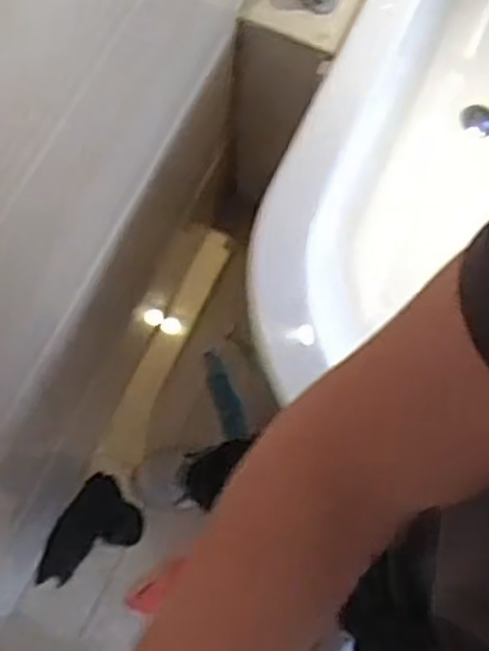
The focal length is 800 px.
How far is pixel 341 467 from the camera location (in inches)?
14.41

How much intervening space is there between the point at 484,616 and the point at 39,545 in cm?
104.6

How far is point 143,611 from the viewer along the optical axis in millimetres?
1345

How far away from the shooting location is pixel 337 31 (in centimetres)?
105.2

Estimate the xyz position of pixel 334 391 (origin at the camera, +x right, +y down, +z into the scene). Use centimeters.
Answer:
(4.2, 3.0, 37.6)

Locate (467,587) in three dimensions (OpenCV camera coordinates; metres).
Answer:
(0.124, 0.145, 0.457)

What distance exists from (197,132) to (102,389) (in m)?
0.525

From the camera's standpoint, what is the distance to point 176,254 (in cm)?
161.4

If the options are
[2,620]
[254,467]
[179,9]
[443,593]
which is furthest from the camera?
[2,620]

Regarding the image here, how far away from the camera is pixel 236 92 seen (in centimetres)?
122.3

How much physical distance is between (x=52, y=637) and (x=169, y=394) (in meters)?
0.426

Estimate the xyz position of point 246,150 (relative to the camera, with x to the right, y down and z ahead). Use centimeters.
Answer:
(0.4, -30.7, 138.1)

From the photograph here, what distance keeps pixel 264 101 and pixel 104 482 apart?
698 mm

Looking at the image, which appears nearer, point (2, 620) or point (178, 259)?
point (2, 620)

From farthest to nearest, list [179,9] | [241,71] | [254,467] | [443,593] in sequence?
[241,71], [179,9], [443,593], [254,467]

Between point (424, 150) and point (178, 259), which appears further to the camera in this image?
point (178, 259)

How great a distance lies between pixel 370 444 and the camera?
1.185 feet

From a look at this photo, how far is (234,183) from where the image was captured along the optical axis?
4.829 feet

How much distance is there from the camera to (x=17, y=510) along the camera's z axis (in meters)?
1.354

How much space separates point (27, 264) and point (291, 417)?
65.6 cm

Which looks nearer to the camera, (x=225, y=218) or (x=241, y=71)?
(x=241, y=71)

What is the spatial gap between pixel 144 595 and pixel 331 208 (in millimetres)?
704

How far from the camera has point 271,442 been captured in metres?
0.385
